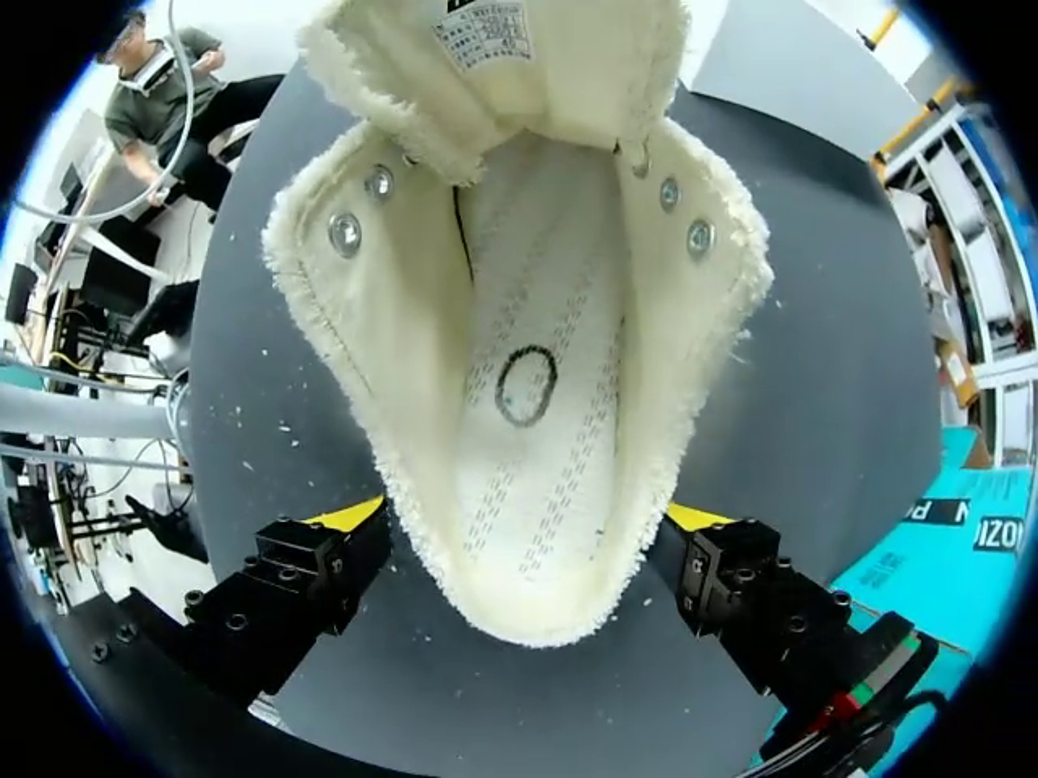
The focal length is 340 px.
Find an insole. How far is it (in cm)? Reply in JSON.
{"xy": [542, 222], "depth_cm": 14.8}
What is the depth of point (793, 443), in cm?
14.1
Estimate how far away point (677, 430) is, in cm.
7.4
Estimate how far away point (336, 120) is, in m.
0.168
